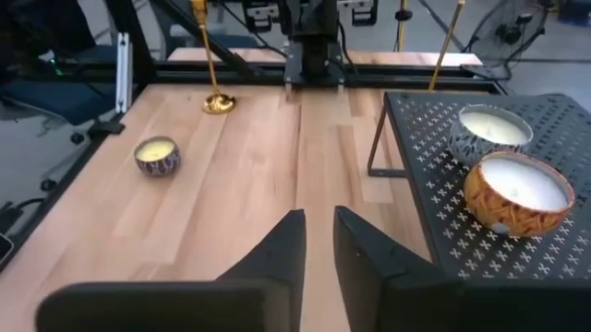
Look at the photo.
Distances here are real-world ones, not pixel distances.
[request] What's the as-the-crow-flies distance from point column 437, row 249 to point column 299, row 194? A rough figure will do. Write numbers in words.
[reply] Two hundred thirty-four millimetres.
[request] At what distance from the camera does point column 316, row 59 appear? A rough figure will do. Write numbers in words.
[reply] Five hundred ninety-seven millimetres.
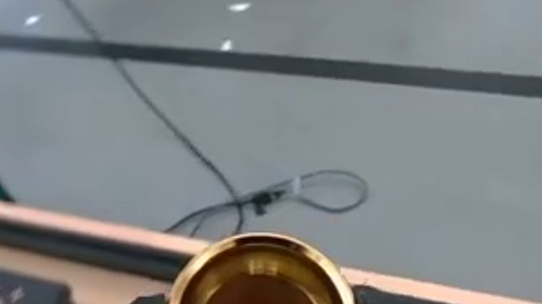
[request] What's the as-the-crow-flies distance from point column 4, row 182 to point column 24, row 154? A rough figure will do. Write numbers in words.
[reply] One hundred two millimetres.
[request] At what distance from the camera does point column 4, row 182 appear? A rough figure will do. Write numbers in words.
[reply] One thousand six hundred eleven millimetres.
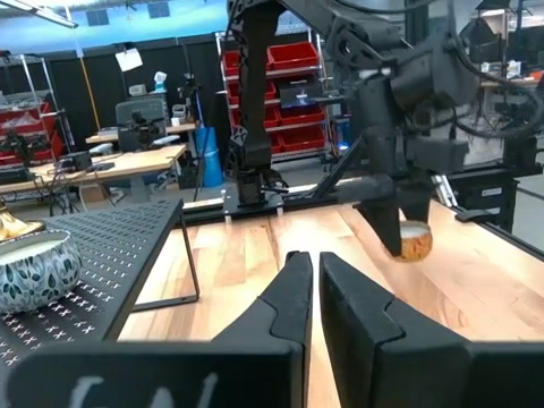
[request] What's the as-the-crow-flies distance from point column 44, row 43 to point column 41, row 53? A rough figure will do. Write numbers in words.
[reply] One hundred twenty-seven millimetres.
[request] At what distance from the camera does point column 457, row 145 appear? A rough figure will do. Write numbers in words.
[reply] Three hundred eighty-eight millimetres.
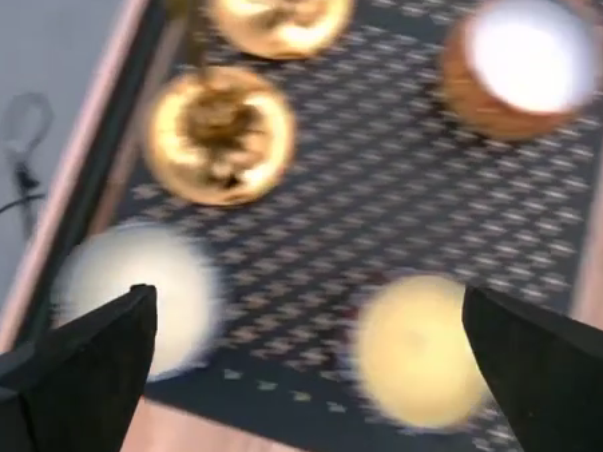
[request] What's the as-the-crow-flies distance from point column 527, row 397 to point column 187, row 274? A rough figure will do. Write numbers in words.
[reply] One hundred thirteen millimetres.
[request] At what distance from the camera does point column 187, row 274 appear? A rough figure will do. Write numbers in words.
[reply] One hundred fifty-eight millimetres.
